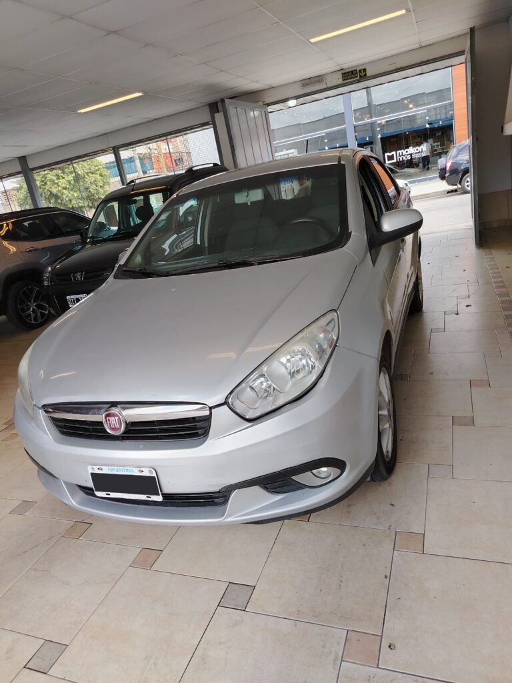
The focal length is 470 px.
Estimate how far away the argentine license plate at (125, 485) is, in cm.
170.2
